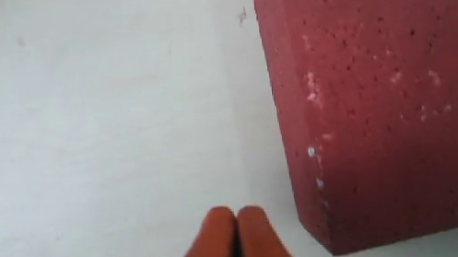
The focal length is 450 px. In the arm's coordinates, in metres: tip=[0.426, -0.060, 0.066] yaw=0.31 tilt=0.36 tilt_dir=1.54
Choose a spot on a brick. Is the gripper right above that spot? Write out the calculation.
Brick: pixel (393, 23)
Going straight down, the gripper lands at: (211, 191)
Gap right in the image ≈ 0.056 m
Gap up in the image ≈ 0.064 m
Image right, in the arm's axes = (cos(yaw), sin(yaw)) = (cos(0.31), sin(0.31)) = (0.952, 0.305)
Image up, in the arm's axes = (-sin(yaw), cos(yaw)) = (-0.305, 0.952)
Move = gap right * image right + gap up * image up = 0.056 * (0.952, 0.305) + 0.064 * (-0.305, 0.952) = (0.034, 0.078) m
New position = tip + move = (0.426, -0.060) + (0.034, 0.078) = (0.460, 0.018) m
Length of the move = sqrt(0.034^2 + 0.078^2) = 0.085 m
Lined up (within 0.02 m)? 0.085 >= 0.02, so no
